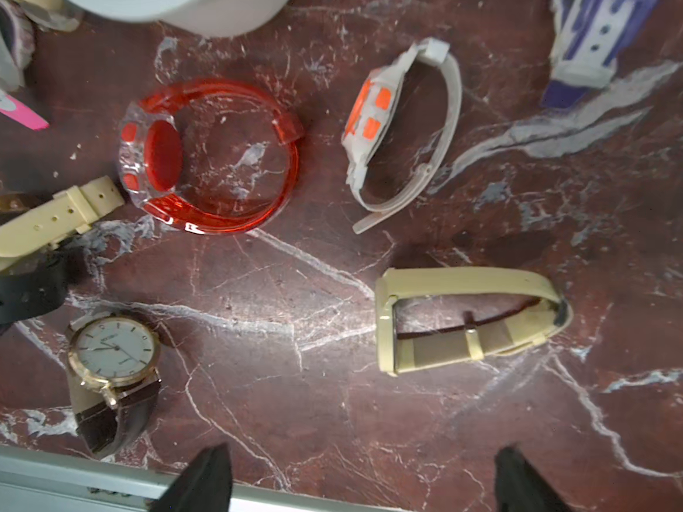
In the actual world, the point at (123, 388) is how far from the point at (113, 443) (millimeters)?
about 35 mm
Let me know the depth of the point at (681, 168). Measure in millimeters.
about 150 mm
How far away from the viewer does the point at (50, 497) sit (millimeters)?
about 261 mm
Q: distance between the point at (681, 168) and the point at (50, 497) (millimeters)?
about 380 mm
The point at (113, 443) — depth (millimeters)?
about 208 mm
